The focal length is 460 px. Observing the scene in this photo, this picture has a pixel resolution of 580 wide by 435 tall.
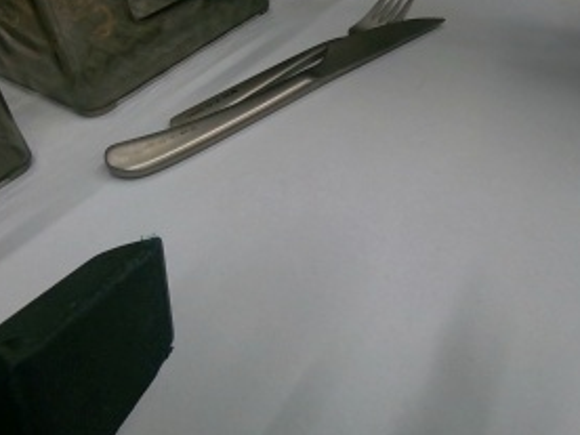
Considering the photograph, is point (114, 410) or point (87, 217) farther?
point (87, 217)

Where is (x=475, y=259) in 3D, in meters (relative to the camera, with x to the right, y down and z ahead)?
(0.073, 0.016, 0.170)

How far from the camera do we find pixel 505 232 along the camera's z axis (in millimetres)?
179

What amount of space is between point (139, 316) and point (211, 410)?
0.224 feet

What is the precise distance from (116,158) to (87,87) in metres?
0.042

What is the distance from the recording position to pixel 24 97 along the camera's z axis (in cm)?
23.8

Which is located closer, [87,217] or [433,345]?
[433,345]

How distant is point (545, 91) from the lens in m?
0.249

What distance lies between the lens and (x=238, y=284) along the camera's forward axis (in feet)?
0.541

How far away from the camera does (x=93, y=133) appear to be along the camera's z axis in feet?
0.721

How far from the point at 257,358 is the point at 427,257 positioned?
74 mm

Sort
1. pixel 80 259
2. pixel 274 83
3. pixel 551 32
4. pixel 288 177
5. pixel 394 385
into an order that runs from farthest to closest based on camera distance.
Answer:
pixel 551 32 → pixel 274 83 → pixel 288 177 → pixel 80 259 → pixel 394 385

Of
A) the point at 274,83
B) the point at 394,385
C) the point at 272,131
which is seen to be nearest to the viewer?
the point at 394,385

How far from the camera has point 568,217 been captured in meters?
0.184

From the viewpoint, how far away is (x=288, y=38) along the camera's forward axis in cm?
28.2

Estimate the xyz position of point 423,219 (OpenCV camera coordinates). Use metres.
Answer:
(0.056, 0.001, 0.184)

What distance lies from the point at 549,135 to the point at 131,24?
0.692ft

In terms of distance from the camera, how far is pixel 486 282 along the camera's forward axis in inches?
6.43

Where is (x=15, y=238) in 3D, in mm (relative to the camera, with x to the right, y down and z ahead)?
(-99, 8, 180)

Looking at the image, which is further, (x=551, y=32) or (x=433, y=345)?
(x=551, y=32)

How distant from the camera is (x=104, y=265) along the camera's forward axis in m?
0.079

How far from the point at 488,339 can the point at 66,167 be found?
182 millimetres

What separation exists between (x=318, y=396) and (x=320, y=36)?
0.729 ft
